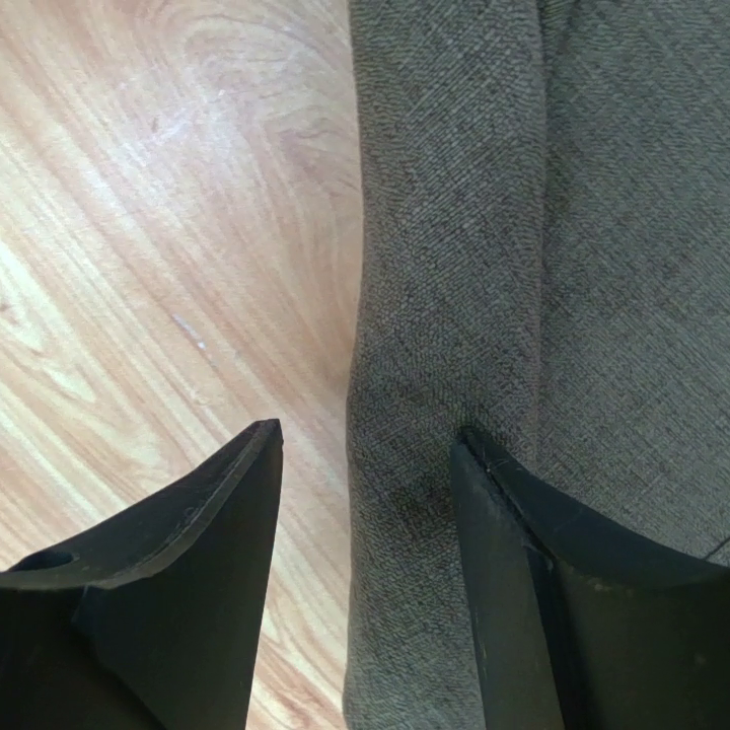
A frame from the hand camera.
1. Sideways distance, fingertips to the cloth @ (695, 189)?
Right: 8.3 centimetres
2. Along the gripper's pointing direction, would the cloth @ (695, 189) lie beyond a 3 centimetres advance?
Yes
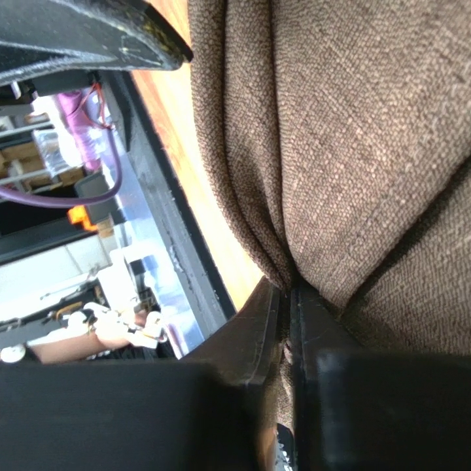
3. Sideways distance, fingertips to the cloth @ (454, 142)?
Right: 2.8 centimetres
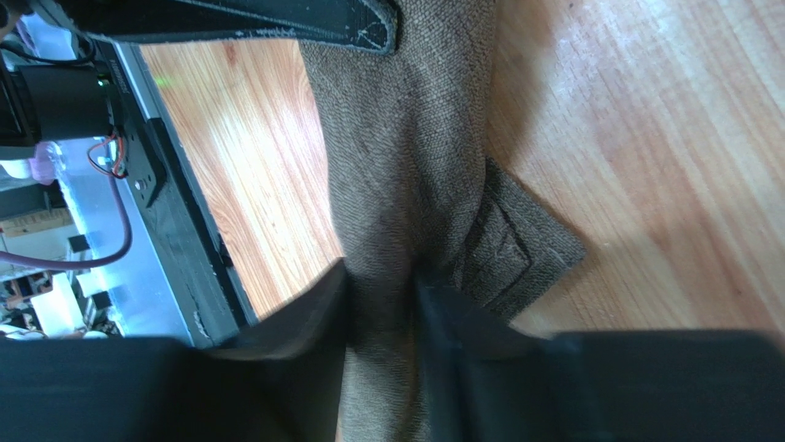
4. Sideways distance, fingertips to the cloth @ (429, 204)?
Right: 1.4 centimetres
